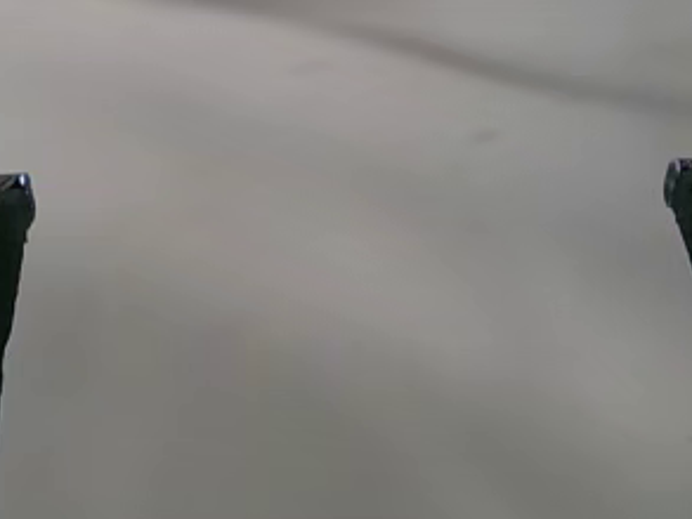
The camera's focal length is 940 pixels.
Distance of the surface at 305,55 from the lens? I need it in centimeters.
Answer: Roughly 23.0 cm.
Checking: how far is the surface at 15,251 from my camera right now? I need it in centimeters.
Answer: Roughly 9.6 cm.
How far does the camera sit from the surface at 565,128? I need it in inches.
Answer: Roughly 8.5 in.
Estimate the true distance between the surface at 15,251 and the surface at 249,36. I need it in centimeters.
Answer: Roughly 14.9 cm.
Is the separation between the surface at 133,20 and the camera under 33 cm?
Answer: Yes.
